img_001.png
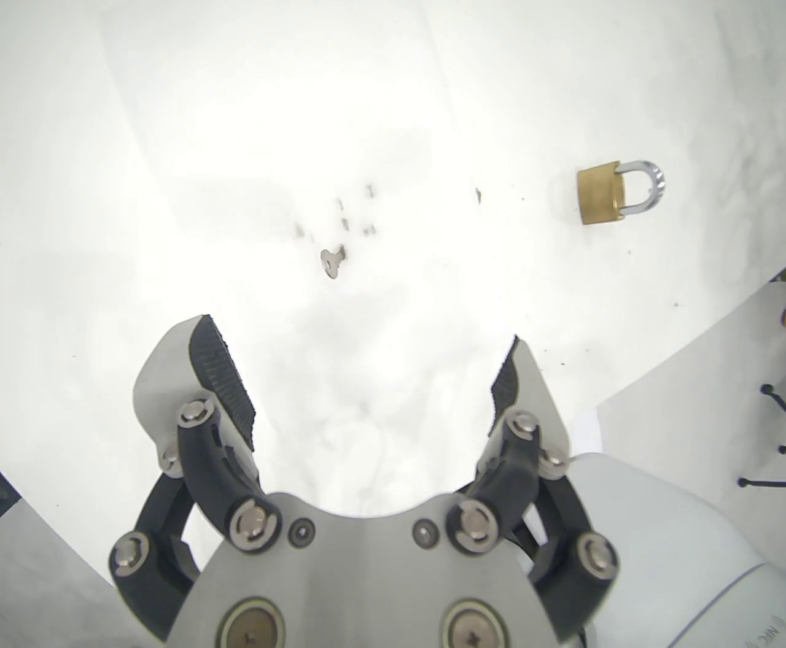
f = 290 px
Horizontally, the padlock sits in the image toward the right.
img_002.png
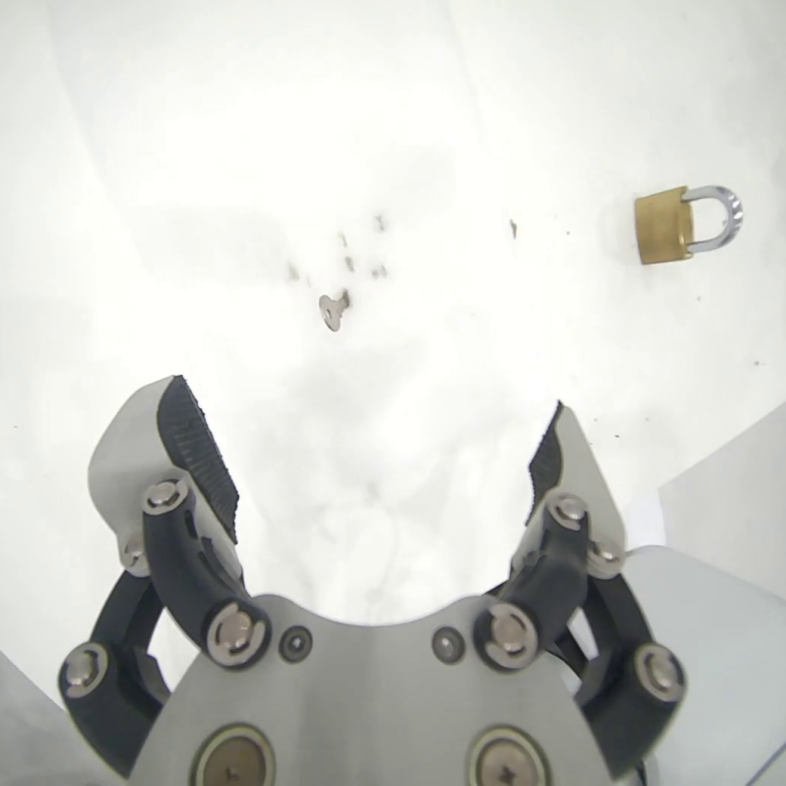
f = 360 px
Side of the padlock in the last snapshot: right.
